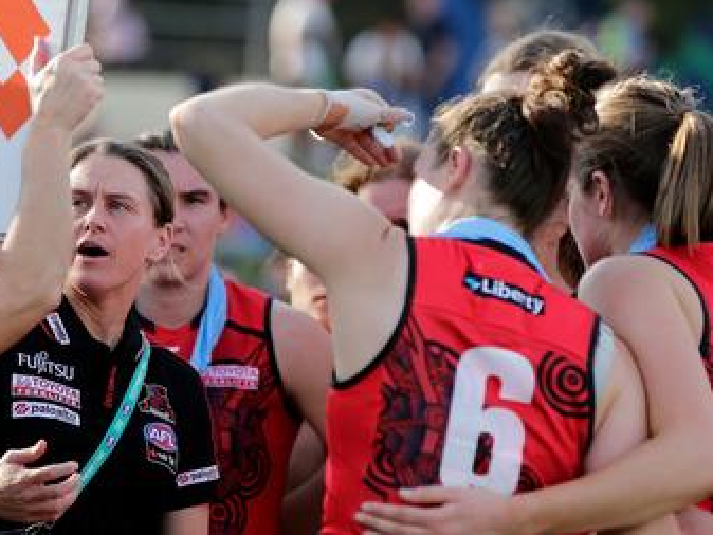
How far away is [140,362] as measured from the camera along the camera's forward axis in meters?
10.4

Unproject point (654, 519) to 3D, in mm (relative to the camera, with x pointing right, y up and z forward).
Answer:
(607, -513, 8878)

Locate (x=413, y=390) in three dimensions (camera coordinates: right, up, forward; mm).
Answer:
(113, -243, 8618)

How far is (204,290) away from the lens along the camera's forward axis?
11.7 m

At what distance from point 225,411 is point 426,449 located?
266cm

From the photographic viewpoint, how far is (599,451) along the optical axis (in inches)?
350

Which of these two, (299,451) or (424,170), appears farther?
(299,451)

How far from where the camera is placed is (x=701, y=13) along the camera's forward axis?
185 feet

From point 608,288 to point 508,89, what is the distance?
0.97 metres

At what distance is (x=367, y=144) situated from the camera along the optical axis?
31.1 feet

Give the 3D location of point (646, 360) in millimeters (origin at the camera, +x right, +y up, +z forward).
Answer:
(597, -192, 8980)

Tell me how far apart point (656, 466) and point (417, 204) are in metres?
1.09

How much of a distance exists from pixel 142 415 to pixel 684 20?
45591 mm

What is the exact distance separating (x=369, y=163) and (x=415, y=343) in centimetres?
104

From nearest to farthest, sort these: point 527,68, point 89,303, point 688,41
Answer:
point 89,303 < point 527,68 < point 688,41

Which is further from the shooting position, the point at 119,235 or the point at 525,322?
the point at 119,235

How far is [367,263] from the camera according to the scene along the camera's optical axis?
336 inches

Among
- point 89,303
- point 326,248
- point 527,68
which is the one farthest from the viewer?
point 527,68

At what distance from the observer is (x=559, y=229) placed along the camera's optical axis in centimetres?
1014

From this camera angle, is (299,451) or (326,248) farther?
(299,451)

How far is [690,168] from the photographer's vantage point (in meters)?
9.36

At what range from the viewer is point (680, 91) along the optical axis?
391 inches

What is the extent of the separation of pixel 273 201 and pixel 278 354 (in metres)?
2.91
